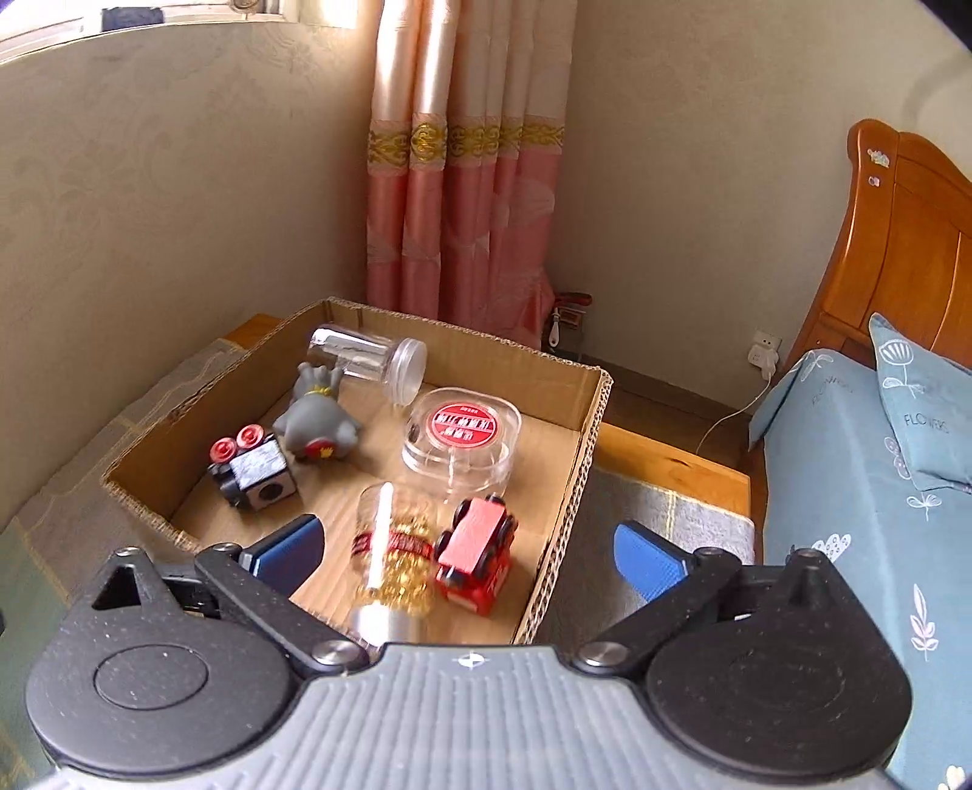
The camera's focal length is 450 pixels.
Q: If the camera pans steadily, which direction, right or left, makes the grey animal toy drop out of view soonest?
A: right
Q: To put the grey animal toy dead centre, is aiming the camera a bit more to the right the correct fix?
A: no
